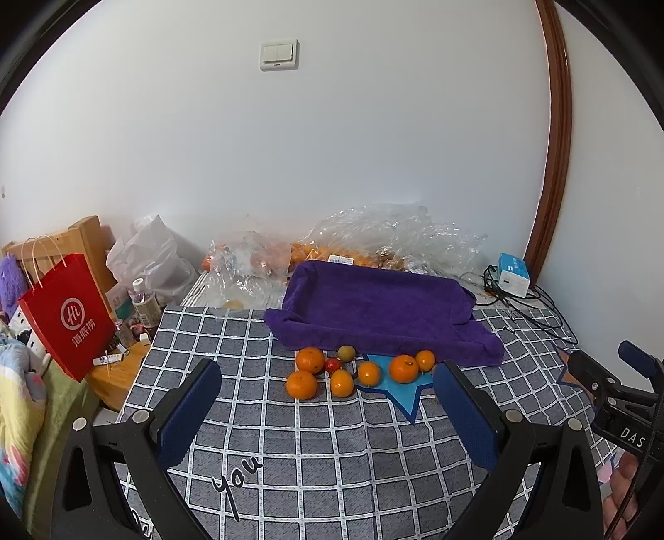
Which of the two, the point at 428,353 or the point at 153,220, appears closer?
the point at 428,353

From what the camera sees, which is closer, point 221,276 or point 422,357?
point 422,357

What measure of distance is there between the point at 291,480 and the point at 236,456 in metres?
0.07

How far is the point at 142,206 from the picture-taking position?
59.3 centimetres

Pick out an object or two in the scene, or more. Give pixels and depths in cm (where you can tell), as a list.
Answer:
- red paper bag (69, 316)
- small red fruit (332, 364): 34.3 cm
- purple towel-lined tray (382, 310): 47.1 cm
- blue star mat (405, 393): 32.4 cm

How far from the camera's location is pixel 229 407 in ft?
0.95

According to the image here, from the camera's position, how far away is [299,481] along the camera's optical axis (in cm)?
21.6

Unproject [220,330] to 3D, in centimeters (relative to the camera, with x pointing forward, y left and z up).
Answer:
(40.0, 18.1, -7.1)

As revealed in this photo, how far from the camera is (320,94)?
46.4 cm

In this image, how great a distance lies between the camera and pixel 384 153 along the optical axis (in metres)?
0.54

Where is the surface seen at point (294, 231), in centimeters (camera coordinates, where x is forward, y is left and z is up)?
(64.8, 8.5, 14.8)

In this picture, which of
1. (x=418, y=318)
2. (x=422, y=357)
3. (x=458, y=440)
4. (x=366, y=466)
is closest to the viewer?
(x=366, y=466)

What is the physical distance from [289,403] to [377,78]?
67.0cm

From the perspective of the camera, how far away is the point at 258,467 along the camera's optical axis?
22.3 centimetres

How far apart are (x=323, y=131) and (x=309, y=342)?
18.37 inches

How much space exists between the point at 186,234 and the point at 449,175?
0.74m

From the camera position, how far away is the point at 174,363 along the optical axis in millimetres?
332

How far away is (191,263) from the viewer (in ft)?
2.29
